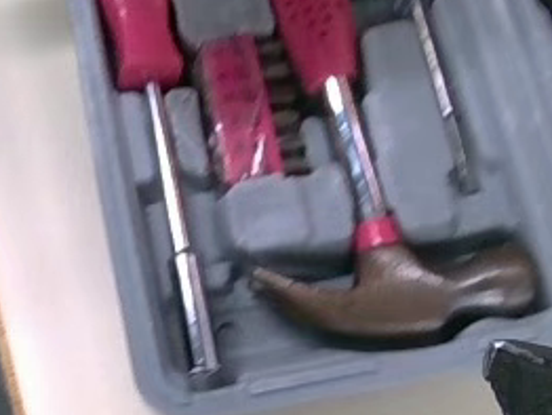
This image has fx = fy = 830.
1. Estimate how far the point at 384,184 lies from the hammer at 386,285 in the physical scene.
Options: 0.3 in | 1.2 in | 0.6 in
1.2 in
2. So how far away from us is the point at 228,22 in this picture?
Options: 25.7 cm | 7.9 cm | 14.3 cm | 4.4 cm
25.7 cm
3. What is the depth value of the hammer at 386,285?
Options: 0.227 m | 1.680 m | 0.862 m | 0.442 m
0.227 m
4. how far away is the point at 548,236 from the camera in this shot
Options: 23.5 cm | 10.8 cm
23.5 cm
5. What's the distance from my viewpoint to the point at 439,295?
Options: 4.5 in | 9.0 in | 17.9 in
9.0 in
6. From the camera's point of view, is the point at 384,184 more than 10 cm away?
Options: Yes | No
Yes
